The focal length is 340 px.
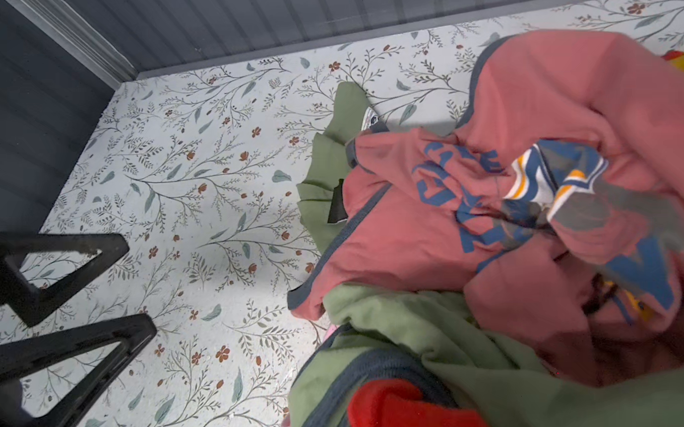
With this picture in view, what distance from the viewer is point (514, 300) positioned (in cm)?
15.0

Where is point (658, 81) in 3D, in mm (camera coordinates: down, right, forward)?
(-59, 150, 149)

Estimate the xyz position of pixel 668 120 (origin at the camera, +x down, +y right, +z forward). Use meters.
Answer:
(-0.039, 0.145, 0.138)

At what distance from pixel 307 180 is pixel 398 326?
293 mm

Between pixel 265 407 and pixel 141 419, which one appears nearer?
pixel 265 407

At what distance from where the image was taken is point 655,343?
12.9 cm

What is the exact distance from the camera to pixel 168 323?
17.00 inches

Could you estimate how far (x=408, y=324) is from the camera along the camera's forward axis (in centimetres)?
14.8

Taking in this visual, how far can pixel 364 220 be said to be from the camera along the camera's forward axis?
253 millimetres

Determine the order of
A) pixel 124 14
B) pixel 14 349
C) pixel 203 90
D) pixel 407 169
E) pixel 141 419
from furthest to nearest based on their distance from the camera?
pixel 124 14 > pixel 203 90 > pixel 141 419 > pixel 407 169 > pixel 14 349

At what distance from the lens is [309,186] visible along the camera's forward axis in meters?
0.402

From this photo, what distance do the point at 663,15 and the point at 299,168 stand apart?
0.435m

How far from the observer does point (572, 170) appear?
159mm

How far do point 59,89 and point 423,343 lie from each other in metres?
0.831

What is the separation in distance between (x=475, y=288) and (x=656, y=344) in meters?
0.078

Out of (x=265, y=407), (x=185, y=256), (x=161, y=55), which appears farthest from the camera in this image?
(x=161, y=55)

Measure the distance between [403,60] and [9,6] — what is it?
66.3 cm

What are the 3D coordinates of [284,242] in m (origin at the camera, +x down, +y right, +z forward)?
(0.034, -0.066, 0.413)

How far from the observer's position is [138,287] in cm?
48.0

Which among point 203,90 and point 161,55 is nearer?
point 203,90

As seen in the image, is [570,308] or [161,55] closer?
[570,308]

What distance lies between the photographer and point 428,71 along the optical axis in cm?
43.8

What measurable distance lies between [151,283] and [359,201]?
1.105 ft
